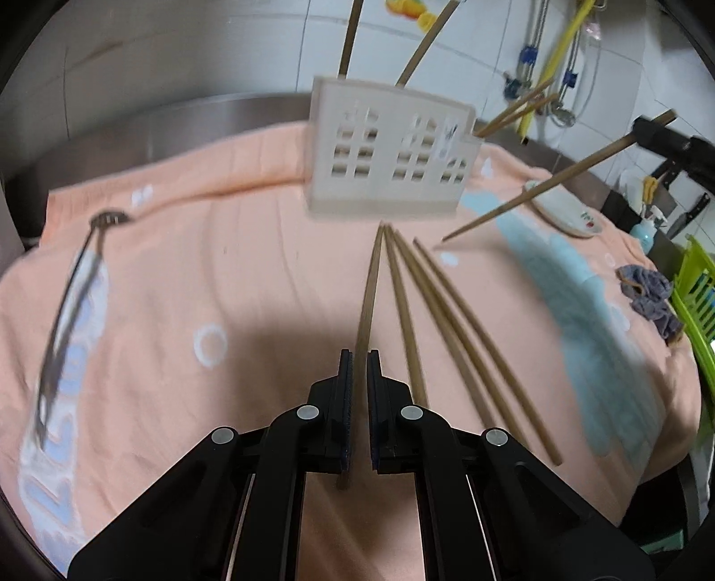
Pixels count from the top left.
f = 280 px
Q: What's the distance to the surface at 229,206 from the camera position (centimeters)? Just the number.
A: 26.1
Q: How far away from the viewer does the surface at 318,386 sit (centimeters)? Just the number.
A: 9.6
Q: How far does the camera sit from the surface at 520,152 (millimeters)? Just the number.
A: 454
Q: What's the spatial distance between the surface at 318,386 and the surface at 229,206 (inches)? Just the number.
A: 9.5
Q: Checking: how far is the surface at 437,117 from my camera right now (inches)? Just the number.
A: 8.6
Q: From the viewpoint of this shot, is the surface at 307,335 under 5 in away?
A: No.
